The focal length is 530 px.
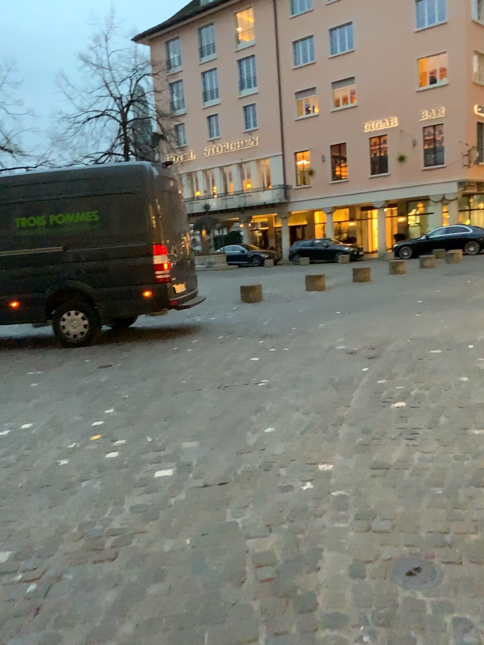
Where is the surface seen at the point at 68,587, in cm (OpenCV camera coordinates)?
(-71, 112, 219)

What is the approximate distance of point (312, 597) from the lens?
199 cm

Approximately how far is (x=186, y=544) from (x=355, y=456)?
4.17 feet

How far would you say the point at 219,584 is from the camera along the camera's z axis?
2117 millimetres

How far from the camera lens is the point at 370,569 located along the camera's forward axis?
2.13 metres

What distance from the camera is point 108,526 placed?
266 cm

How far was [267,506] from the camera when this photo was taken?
272 cm

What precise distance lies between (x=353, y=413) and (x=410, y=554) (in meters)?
1.87

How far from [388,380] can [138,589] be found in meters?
3.23

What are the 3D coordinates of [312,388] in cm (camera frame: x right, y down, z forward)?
(64, 65, 478)

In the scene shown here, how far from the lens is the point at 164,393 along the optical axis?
5.00 metres

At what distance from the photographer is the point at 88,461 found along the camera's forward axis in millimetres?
3545

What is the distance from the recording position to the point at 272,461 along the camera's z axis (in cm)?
329

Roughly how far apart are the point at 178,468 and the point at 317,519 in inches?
41.6

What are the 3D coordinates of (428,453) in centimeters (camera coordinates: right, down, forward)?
(113, 83, 320)

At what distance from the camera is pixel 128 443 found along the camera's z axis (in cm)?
380

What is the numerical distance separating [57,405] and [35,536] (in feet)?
7.66
